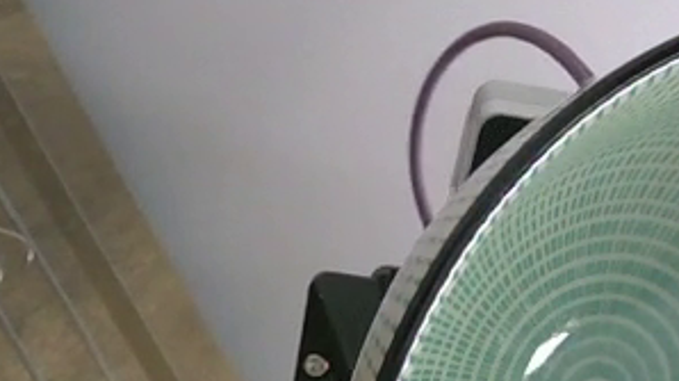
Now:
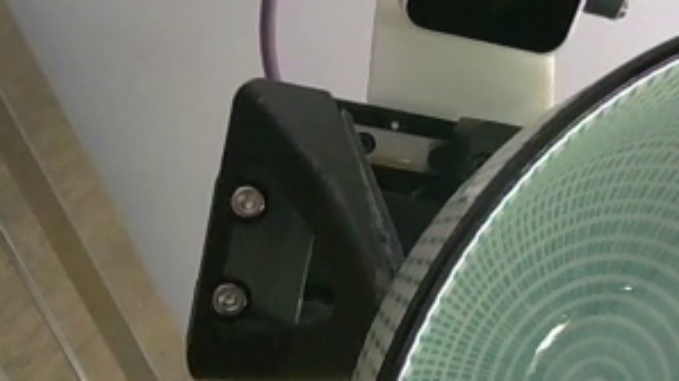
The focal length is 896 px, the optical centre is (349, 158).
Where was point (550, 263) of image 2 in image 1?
moved
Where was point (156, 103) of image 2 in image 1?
[213, 180]
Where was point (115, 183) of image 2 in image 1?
[178, 255]
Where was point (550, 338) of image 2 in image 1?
moved
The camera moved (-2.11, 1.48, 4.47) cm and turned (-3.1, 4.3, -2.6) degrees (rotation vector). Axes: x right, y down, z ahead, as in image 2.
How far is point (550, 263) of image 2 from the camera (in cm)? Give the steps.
Match in image 1: it moved, so can't triangulate
Estimated depth ≈ 13.0 cm
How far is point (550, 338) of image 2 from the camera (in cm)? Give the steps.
Match in image 1: it moved, so can't triangulate
Estimated depth ≈ 13.6 cm
